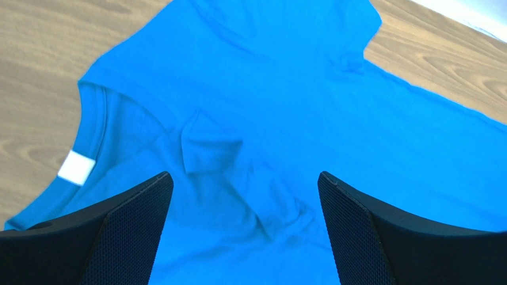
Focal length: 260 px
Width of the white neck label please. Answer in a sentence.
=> It measures about 0.026 metres.
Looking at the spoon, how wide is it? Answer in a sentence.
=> This image doesn't seem to have a spoon in it.
